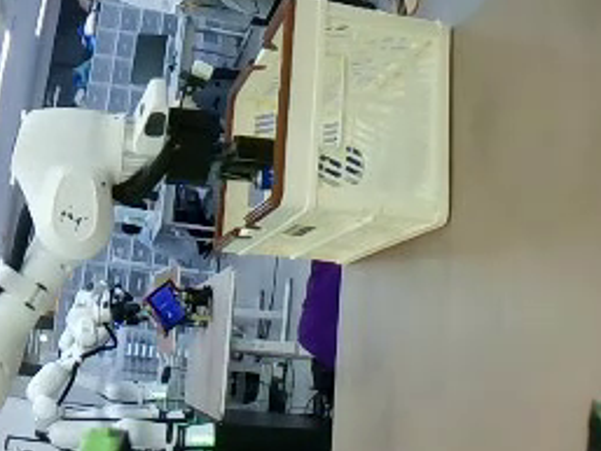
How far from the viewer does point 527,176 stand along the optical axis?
79.1 cm

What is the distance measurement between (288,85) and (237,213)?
0.377 m

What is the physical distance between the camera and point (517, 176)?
80.4cm

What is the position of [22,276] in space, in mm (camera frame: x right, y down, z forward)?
(-352, 68, 1034)

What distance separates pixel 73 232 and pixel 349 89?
348mm

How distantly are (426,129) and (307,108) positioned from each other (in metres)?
0.146

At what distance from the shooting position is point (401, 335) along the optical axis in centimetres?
105.4

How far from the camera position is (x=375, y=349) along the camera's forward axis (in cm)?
113.1

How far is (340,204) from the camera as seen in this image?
0.911 m

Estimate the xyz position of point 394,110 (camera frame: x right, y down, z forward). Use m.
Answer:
(0.106, -0.129, 0.951)

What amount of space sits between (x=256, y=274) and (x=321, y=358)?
236.9 centimetres

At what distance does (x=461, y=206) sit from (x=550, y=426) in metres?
0.303

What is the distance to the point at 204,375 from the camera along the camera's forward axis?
311.8 centimetres

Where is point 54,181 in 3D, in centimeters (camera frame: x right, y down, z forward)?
(-27.2, -4.7, 91.2)

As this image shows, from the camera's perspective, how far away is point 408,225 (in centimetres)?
98.3

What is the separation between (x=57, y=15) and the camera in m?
6.449

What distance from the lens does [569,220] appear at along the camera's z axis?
710mm
